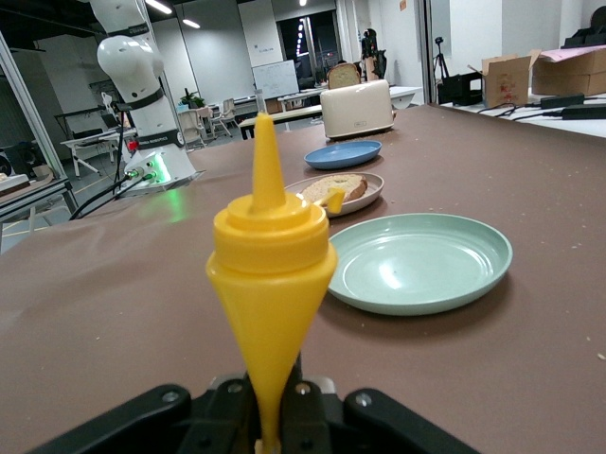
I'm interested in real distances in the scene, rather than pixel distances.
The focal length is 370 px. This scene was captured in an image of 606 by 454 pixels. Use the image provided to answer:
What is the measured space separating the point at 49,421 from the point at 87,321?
5.98 inches

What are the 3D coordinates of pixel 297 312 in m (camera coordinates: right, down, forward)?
(-0.002, 0.025, 0.107)

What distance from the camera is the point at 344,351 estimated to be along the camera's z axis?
0.302 metres

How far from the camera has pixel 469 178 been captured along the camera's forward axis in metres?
0.643

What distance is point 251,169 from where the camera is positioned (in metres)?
1.066

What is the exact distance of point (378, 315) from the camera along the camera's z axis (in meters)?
0.337

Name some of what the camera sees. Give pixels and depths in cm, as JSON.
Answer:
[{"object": "yellow squeeze bottle", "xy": [270, 274], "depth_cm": 10.1}]

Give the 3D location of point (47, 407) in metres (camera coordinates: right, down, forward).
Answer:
(-0.217, 0.151, 0.305)

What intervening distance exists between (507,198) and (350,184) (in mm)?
250

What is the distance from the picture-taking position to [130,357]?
1.142 feet

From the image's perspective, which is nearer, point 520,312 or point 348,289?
point 520,312

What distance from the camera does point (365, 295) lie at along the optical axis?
1.174 feet

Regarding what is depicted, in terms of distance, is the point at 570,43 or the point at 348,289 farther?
the point at 570,43

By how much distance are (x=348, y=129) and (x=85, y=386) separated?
1.066 m

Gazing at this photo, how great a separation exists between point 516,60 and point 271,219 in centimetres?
146.1

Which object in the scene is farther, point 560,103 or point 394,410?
point 560,103

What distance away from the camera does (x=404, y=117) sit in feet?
4.836

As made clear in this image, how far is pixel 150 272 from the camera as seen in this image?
522 millimetres
